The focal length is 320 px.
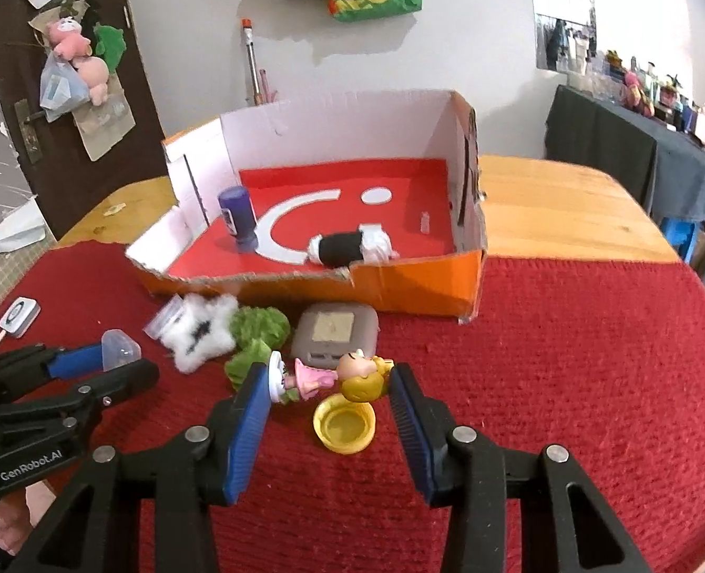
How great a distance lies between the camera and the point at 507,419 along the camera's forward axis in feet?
0.485

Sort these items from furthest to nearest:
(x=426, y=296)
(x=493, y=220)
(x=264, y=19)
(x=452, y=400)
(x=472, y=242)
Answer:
1. (x=264, y=19)
2. (x=493, y=220)
3. (x=472, y=242)
4. (x=426, y=296)
5. (x=452, y=400)

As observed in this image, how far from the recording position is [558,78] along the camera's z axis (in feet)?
2.942

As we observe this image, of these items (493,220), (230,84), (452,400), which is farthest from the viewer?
(230,84)

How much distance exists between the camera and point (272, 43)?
1015 millimetres

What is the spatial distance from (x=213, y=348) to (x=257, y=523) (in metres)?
0.113

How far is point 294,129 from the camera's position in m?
0.340

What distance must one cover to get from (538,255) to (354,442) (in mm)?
214

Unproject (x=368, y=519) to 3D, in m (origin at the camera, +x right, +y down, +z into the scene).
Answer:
(0.010, 0.106, 0.121)

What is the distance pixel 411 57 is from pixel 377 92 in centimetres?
98.8

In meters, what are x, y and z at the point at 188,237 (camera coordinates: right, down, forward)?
(-0.172, -0.052, 0.308)

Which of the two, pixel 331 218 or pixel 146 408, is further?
pixel 331 218

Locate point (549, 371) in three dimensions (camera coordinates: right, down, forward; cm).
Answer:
(11.9, 5.0, 16.4)

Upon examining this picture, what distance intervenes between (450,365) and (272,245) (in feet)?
0.616

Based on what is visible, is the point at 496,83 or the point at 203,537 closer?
the point at 203,537

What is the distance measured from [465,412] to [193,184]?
329 millimetres

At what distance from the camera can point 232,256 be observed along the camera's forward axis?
0.921 ft

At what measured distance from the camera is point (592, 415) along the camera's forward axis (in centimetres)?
13.6

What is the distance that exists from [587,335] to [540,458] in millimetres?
158

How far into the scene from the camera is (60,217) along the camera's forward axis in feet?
2.736

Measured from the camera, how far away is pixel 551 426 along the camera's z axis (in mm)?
139

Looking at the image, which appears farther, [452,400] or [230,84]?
[230,84]

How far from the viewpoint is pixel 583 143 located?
32.01 inches
